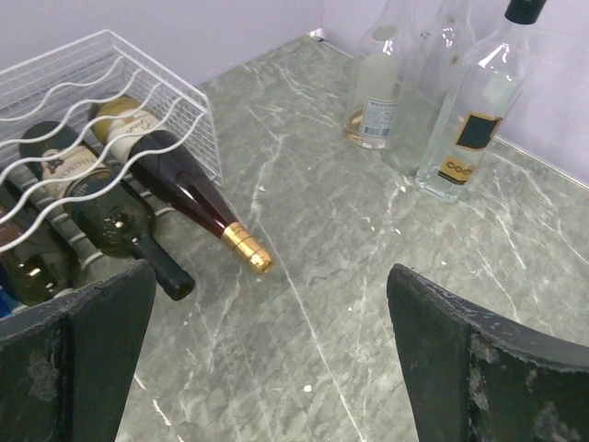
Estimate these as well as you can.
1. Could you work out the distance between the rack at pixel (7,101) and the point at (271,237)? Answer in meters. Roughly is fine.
0.35 metres
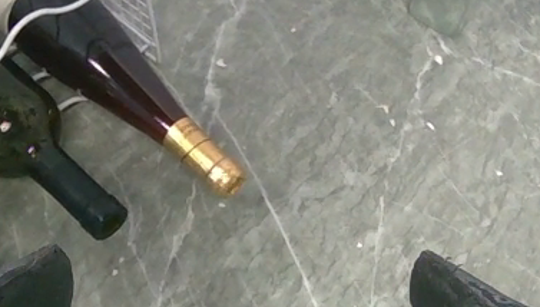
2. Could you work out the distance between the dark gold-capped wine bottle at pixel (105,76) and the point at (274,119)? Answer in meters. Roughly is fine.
0.14 metres
